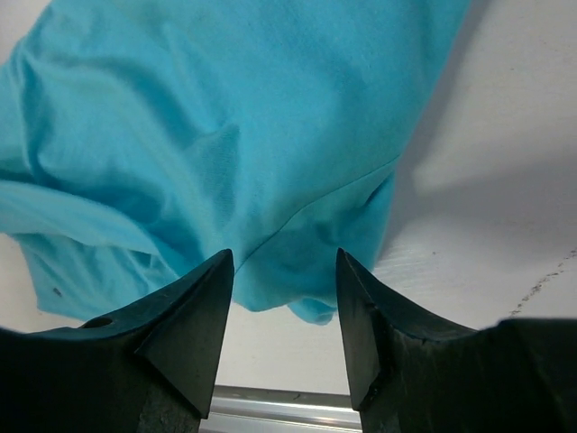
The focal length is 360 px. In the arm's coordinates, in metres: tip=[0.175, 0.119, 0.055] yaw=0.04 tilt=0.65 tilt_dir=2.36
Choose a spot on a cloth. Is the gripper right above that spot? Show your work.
Cloth: at (175, 131)
Spot straight below the gripper: (288, 253)
Gap right in the picture ≈ -0.068 m
Gap up in the picture ≈ 0.045 m
Picture right, in the arm's axes = (cos(yaw), sin(yaw)) = (cos(0.04), sin(0.04)) = (0.999, 0.040)
Picture up, in the arm's axes = (-sin(yaw), cos(yaw)) = (-0.040, 0.999)
Move = gap right · picture right + gap up · picture up = -0.068 · (0.999, 0.040) + 0.045 · (-0.040, 0.999) = (-0.070, 0.042) m
Target = tip + move = (0.175, 0.119) + (-0.070, 0.042) = (0.105, 0.161) m
Distance to move = √((-0.070)² + 0.042²) = 0.082 m
Lined up (within 0.02 m)? 0.082 ≥ 0.02, so no
